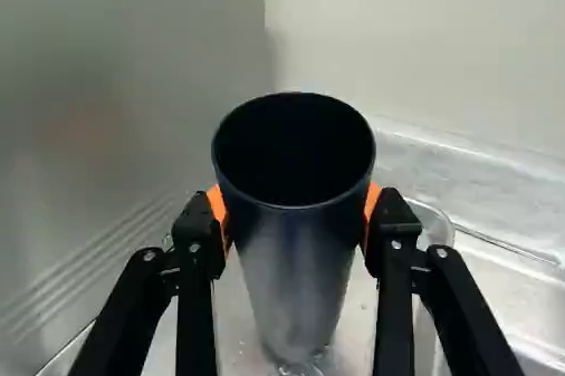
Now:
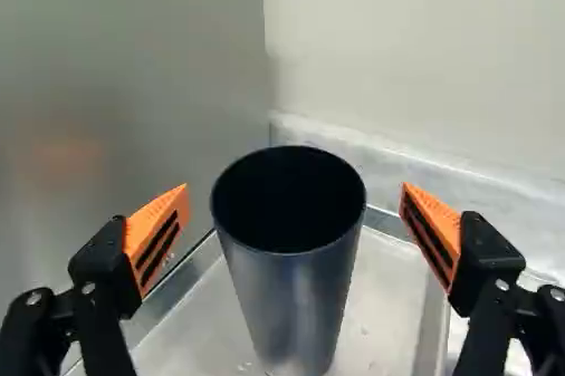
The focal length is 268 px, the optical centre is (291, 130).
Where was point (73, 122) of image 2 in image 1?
[68, 91]
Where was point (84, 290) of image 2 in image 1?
on the gripper
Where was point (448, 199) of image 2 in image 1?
[447, 179]
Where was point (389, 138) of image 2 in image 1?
[390, 119]
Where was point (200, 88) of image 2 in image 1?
[198, 63]
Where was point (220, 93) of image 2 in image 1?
[219, 69]
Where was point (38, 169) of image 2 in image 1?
[34, 137]
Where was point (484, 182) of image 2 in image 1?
[485, 161]
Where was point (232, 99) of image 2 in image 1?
[231, 77]
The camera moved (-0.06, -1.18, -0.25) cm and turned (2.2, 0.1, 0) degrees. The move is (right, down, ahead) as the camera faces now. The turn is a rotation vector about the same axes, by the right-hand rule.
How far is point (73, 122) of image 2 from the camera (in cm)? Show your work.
Match in image 1: (68, 91)
Lens distortion: small
Without the rotation = (68, 91) rotated by (-2.2, -0.1, 0) degrees = (68, 101)
Disparity in y = 101 − 122 = -21 px
Pixels from centre = 101 − 130 = -29 px
Depth = (focal length × move down − pixels from centre × move ahead) ÷ disparity = (268 × (-1.18) − (-29) × (-0.25)) ÷ (-21) = (-316.24 − 7.25) ÷ (-21) = -323.49 ÷ (-21) = 15.4 cm
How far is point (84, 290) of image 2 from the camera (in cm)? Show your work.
Match in image 1: it moves with the camera, so can't triangulate
Estimated depth ≈ 10.0 cm
